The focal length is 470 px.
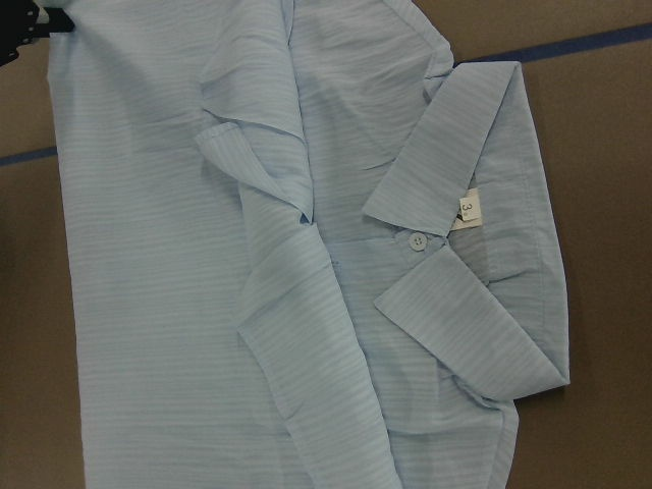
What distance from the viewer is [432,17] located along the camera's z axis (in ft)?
1.08

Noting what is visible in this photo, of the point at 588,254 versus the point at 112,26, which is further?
the point at 112,26

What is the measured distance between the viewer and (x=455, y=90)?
12.34 inches

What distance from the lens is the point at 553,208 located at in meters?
0.29

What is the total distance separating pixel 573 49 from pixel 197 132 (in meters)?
0.28

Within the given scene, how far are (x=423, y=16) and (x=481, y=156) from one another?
11.1cm

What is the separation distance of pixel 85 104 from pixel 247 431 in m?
0.33

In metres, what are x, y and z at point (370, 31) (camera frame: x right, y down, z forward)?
(0.031, -0.155, 0.344)

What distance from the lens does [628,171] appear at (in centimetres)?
27.4

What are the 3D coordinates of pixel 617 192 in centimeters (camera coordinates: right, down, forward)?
(17.0, -3.0, 27.5)

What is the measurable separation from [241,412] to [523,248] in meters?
0.23

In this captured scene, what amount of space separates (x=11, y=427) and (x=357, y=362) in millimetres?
351

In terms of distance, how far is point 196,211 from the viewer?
1.257 feet

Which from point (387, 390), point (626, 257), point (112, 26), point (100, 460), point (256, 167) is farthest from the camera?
point (112, 26)

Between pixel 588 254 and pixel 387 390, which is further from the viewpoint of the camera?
pixel 387 390

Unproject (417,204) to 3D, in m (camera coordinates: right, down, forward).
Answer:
(0.060, -0.026, 0.316)

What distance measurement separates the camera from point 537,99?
0.30 meters

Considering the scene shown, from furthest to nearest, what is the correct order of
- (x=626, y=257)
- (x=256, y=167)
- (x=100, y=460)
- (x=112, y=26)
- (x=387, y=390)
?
(x=112, y=26), (x=100, y=460), (x=256, y=167), (x=387, y=390), (x=626, y=257)

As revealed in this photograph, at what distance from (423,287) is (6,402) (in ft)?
1.34

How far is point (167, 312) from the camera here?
384 mm

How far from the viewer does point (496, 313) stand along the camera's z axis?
0.952 ft

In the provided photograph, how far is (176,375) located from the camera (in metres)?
0.37
